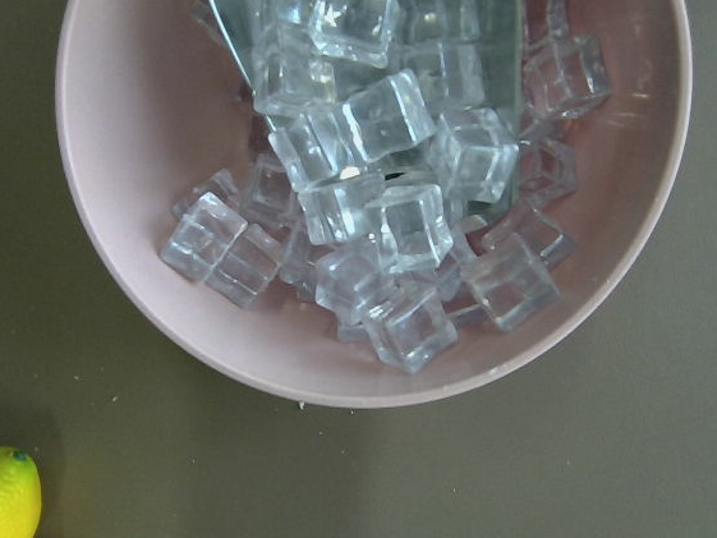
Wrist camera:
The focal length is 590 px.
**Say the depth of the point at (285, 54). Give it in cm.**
19.2

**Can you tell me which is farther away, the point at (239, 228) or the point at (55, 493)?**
point at (55, 493)

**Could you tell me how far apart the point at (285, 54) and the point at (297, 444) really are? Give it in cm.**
18.9

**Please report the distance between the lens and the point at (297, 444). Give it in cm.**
29.6

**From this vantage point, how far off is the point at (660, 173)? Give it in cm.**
17.7

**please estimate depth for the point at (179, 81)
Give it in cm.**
24.4

